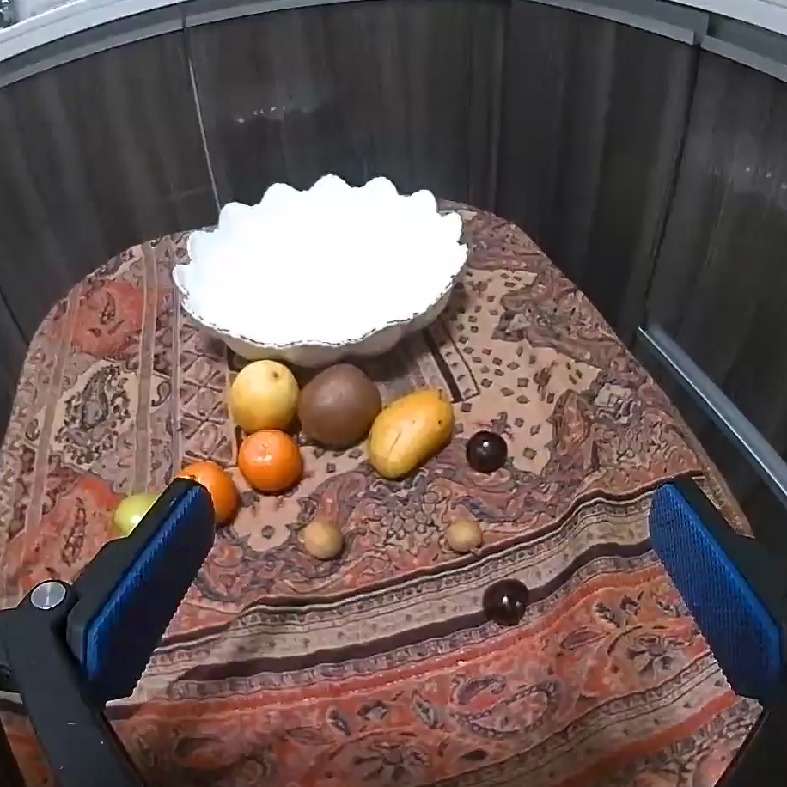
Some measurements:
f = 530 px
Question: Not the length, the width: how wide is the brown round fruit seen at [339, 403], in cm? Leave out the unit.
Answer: 6.3

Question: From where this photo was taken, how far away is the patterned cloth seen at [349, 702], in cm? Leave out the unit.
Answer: 24.8

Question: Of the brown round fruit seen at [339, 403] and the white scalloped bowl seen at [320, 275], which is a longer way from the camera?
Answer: white scalloped bowl

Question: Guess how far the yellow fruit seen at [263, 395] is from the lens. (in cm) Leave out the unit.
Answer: 37.0

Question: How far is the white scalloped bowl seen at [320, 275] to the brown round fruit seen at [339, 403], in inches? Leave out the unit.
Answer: 8.4

